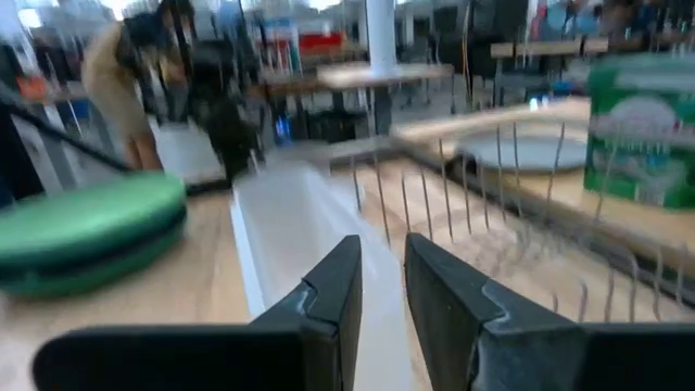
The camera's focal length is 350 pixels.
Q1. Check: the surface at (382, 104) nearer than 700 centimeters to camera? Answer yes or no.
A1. yes

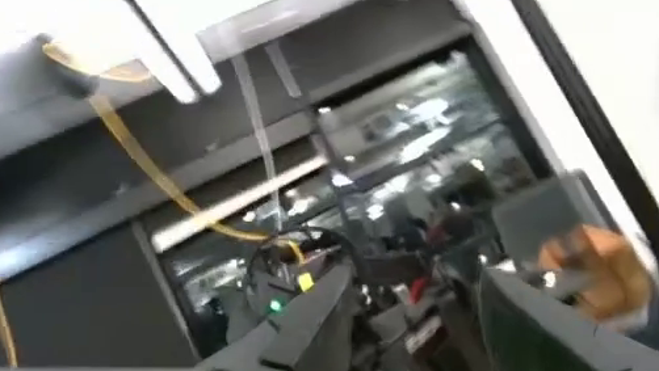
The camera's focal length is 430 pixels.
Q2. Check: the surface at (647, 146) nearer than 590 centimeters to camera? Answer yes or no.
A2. yes

